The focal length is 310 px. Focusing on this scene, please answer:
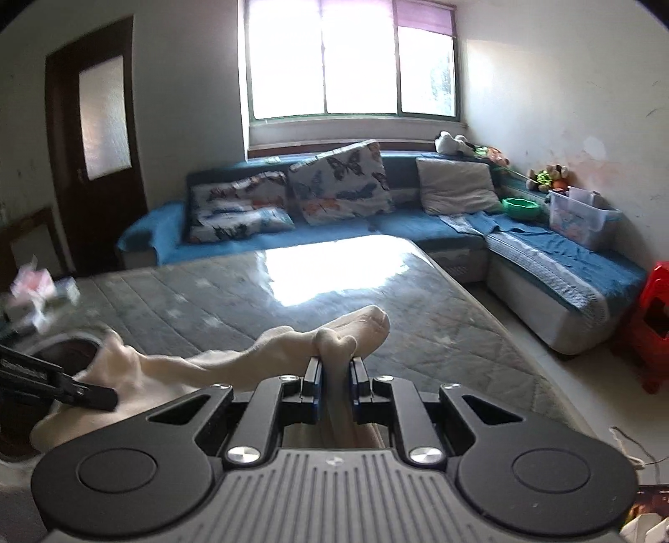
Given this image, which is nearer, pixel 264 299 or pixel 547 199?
pixel 264 299

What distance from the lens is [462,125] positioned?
2.61 metres

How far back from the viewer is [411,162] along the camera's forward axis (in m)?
2.00

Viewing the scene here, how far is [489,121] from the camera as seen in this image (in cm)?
224.6

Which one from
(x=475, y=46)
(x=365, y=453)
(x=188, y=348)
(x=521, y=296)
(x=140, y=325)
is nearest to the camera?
(x=365, y=453)

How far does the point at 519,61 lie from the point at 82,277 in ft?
13.10

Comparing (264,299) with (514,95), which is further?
(514,95)

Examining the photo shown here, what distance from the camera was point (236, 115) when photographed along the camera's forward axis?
179.5 cm

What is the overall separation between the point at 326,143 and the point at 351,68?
0.91 m

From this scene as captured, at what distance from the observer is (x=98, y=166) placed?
1903mm

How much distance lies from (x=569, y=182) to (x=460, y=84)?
1660 mm

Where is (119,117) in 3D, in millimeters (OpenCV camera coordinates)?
(-1758, -1402, 1774)

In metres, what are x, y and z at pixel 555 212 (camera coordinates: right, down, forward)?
(1.330, -0.466, 1.494)

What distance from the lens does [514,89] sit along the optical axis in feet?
5.87

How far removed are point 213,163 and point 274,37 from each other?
1440 millimetres

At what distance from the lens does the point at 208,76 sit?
5.263 feet

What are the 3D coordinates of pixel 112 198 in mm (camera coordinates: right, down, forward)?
(-1797, -735, 1954)

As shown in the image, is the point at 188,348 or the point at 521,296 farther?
the point at 521,296

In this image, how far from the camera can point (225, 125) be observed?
180.5 centimetres

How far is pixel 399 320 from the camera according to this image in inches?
14.40

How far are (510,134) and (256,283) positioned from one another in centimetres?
254.6

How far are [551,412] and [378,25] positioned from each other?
3.23m

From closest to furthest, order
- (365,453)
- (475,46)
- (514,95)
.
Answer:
(365,453), (514,95), (475,46)
